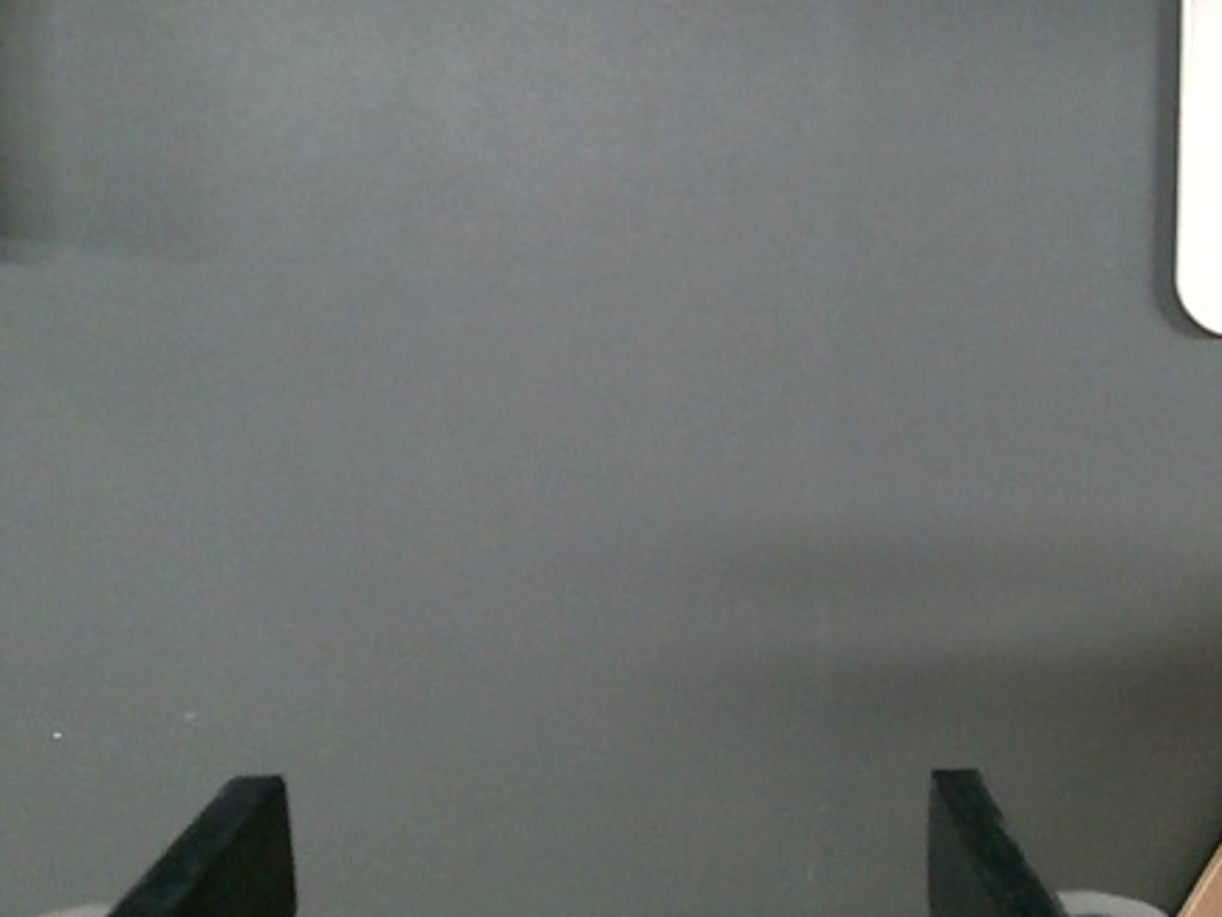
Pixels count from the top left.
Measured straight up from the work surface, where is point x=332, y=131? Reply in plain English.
It's 0.000 m up.

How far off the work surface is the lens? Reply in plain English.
The camera is at 0.618 m.

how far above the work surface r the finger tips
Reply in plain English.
The drop is 0.466 m.

